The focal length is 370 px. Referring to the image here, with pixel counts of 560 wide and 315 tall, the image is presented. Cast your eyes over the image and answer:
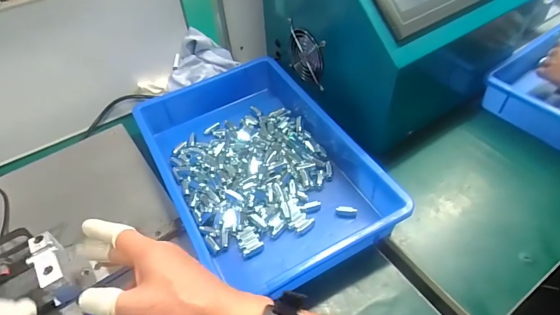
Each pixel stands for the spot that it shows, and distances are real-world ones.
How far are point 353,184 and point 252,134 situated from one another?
17.3 centimetres

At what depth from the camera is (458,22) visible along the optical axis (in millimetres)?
478

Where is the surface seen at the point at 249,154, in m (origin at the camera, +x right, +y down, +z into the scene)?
(-0.043, -0.004, 0.530)

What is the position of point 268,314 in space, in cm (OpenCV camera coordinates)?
(-0.9, 12.7, 30.4)

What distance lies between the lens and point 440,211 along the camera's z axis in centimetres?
50.0

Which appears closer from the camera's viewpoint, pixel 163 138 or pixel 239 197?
pixel 239 197

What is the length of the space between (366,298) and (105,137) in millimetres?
448

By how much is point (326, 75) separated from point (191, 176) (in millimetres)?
251

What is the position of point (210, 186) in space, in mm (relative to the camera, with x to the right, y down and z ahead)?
(-94, 39, 506)

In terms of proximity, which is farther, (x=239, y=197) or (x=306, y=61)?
(x=306, y=61)

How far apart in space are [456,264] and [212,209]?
1.028 ft

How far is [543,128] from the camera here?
1.739 feet

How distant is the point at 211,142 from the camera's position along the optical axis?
0.59 m

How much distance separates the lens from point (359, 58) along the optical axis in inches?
19.56

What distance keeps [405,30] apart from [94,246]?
41.6 cm

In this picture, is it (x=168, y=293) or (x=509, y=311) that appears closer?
(x=168, y=293)

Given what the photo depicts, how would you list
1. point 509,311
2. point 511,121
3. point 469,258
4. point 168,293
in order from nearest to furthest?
1. point 168,293
2. point 509,311
3. point 469,258
4. point 511,121

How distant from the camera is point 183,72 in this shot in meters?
0.64

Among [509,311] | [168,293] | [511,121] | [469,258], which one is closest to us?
[168,293]

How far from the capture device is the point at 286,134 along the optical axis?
582 millimetres

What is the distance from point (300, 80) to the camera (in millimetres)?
612

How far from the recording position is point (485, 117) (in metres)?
0.60

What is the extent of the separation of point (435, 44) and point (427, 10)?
0.139ft
